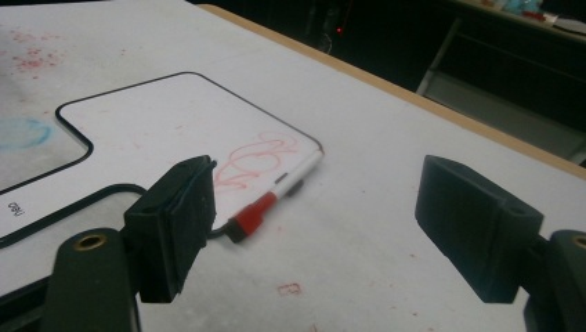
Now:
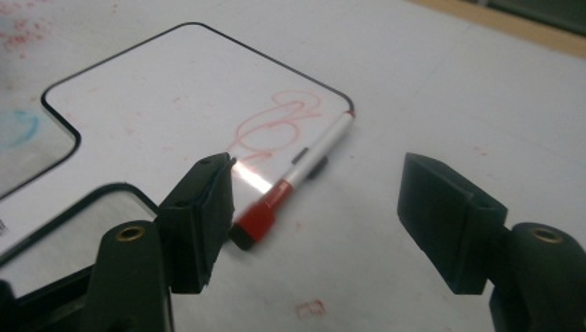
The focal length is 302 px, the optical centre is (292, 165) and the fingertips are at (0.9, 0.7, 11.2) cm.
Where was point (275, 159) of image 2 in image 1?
[261, 179]
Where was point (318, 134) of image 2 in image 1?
[296, 165]
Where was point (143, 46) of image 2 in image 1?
[148, 84]
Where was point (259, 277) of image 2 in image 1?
[248, 264]
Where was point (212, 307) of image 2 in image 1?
[209, 284]
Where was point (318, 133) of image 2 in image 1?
[295, 164]
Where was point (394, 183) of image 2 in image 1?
[354, 205]
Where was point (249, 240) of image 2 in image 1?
[242, 233]
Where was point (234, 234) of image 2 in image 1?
[228, 228]
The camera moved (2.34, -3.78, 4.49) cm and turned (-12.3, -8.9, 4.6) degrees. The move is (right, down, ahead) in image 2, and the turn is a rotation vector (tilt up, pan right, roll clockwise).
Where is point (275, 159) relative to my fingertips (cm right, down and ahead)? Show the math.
In image 1: (261, 179)
Lens distortion: small
With the camera's turn undone = (261, 179) rotated by (12.3, 8.9, -4.6) degrees = (307, 114)
Parallax in y = 114 - 159 = -45 px
Pixels from centre = 114 - 165 = -51 px
Depth = (focal length · move down - pixels from centre · move ahead) / parallax = (302 · (-3.78) - (-51) · 4.49) / (-45) = (-1141.56 - (-228.99)) / (-45) = -912.57 / (-45) = 20.3 cm
Right of the camera = (x - centre x) · depth / focal length = (275 - 292) · 20.3 / 302 = -1.1 cm
Down from the camera = (y - centre y) · depth / focal length = (159 - 165) · 20.3 / 302 = -0.4 cm
Offset = (right, down, depth) - fingertips = (-1.1, -0.4, 20.3) - (0.9, 0.7, 11.2) = (-2.0, -1.1, 9.1) cm
Between the fingers? no
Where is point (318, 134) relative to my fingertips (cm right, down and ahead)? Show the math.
In image 1: (296, 165)
Lens distortion: small
With the camera's turn undone = (296, 165) rotated by (12.3, 8.9, -4.6) degrees = (342, 96)
Parallax in y = 96 - 134 = -38 px
Pixels from centre = 96 - 165 = -69 px
Depth = (focal length · move down - pixels from centre · move ahead) / parallax = (302 · (-3.78) - (-69) · 4.49) / (-38) = (-1141.56 - (-309.81)) / (-38) = -831.75 / (-38) = 21.9 cm
Right of the camera = (x - centre x) · depth / focal length = (318 - 292) · 21.9 / 302 = 1.9 cm
Down from the camera = (y - centre y) · depth / focal length = (134 - 165) · 21.9 / 302 = -2.2 cm
Offset = (right, down, depth) - fingertips = (1.9, -2.2, 21.9) - (0.9, 0.7, 11.2) = (1.0, -2.9, 10.7) cm
Between the fingers? no
